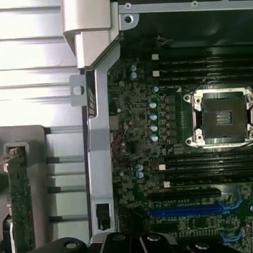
pixel (119, 175) depth estimate	356 millimeters.
camera range to pixel (221, 190)	367 millimeters.
pixel (56, 205) to pixel (122, 139) straight line	126 millimeters.
